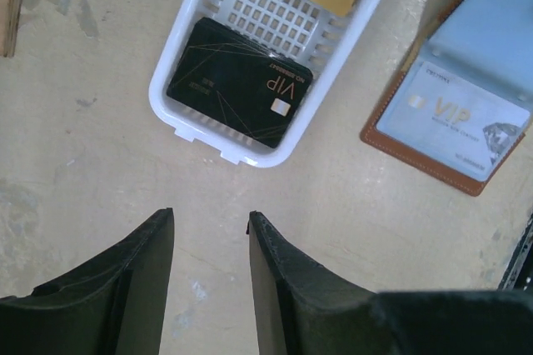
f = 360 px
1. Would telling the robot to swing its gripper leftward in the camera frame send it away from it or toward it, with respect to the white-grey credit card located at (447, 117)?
away from it
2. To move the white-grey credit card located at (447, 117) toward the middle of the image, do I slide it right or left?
left
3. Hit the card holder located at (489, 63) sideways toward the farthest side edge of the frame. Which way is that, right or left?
left
